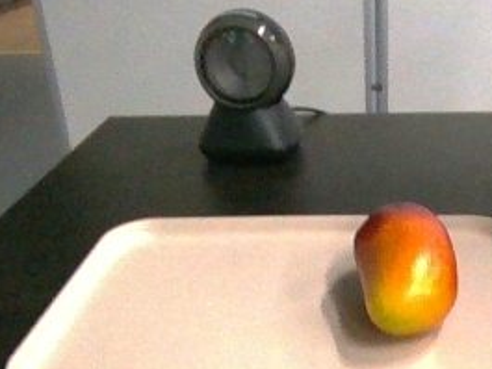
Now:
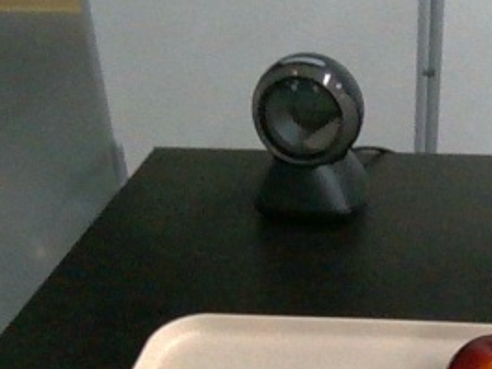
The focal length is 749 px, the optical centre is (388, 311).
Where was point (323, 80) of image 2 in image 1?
[258, 31]
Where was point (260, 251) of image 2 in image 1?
[204, 182]
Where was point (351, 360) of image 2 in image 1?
[282, 248]
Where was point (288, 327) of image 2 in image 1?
[227, 228]
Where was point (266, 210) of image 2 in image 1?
[209, 152]
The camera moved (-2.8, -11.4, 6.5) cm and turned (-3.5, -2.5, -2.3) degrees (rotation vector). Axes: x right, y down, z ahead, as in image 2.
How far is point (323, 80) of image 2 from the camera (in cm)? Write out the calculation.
Match in image 1: (258, 31)
Lens distortion: small
With the camera's turn undone = (258, 31) rotated by (3.5, 2.5, 2.3) degrees = (301, -25)
Shift in y = -25 − 80 = -105 px
Pixels from centre = -25 − 311 = -336 px
Depth = (focal length × move down − pixels from centre × move ahead) / shift = (749 × (-11.4) − (-336) × 6.5) / (-105) = (-8538.6 − (-2184)) / (-105) = -6354.6 / (-105) = 60.5 cm
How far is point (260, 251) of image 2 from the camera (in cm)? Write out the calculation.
Match in image 1: (204, 182)
Lens distortion: small
With the camera's turn undone = (204, 182) rotated by (3.5, 2.5, 2.3) degrees = (242, 129)
Shift in y = 129 − 251 = -122 px
Pixels from centre = 129 − 311 = -182 px
Depth = (focal length × move down − pixels from centre × move ahead) / shift = (749 × (-11.4) − (-182) × 6.5) / (-122) = (-8538.6 − (-1183)) / (-122) = -7355.6 / (-122) = 60.3 cm
